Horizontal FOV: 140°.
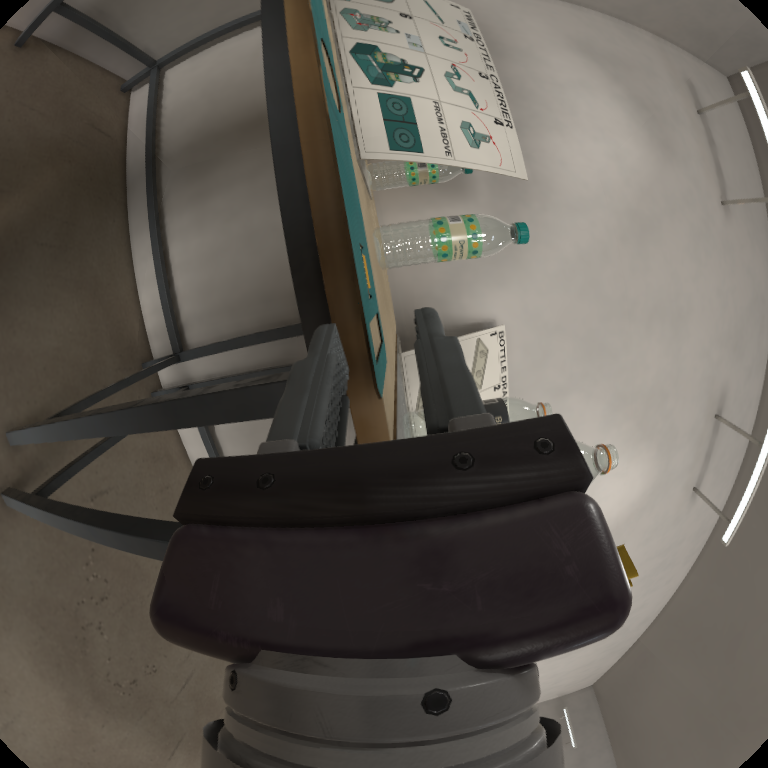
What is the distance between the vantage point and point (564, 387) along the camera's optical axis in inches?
32.61

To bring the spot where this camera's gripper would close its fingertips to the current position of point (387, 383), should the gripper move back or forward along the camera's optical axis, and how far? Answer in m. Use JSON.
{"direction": "forward", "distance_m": 0.102}

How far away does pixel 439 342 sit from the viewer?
0.114 m

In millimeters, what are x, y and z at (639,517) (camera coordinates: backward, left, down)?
(-1002, -1153, 603)

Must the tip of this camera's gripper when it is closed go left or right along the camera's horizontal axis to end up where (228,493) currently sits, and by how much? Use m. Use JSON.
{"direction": "left", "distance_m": 0.034}

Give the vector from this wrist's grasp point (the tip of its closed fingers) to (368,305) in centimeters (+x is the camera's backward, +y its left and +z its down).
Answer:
(-2.4, 0.7, -2.4)

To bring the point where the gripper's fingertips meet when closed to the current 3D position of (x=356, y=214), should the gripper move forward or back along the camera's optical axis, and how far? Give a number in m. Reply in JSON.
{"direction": "forward", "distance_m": 0.031}

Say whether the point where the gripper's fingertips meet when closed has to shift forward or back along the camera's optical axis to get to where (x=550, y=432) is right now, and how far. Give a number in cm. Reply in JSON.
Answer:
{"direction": "back", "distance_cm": 9.1}

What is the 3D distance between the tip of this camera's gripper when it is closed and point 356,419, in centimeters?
7.7

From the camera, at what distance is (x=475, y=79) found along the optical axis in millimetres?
321

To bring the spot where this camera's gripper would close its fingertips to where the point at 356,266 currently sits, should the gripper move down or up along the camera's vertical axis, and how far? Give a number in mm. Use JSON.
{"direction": "up", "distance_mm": 37}

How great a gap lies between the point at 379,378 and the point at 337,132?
0.150 meters

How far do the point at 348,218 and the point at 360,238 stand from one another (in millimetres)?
47

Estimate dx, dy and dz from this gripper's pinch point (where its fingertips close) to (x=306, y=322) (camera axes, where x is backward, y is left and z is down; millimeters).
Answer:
(-70, 54, -24)

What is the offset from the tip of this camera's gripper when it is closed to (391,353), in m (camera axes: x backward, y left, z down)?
(-0.227, -0.011, -0.016)

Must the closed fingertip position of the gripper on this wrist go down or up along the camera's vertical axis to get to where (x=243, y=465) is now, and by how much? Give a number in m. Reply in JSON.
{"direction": "down", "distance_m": 0.041}

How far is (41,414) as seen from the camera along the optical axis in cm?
41.0

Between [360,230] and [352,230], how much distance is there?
0.049 metres

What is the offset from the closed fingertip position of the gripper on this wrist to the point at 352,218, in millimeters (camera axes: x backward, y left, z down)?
(-6, 15, -71)

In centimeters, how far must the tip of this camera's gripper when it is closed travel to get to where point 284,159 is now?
16.3
